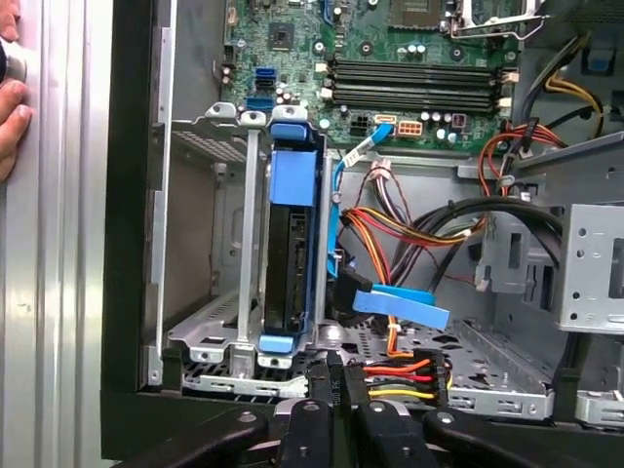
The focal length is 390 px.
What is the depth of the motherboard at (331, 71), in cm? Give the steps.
Actual size ≈ 23.4 cm
Edge pixels: (221, 67), (513, 78)
Apparent size = sqrt((513 - 221)^2 + (78 - 67)^2) = 292 px
Depth = focal length * actual size / apparent size = 390 * 23.4 / 292 = 31.3 cm
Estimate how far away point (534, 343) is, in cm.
26.6
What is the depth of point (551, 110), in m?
0.33
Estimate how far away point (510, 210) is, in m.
0.25
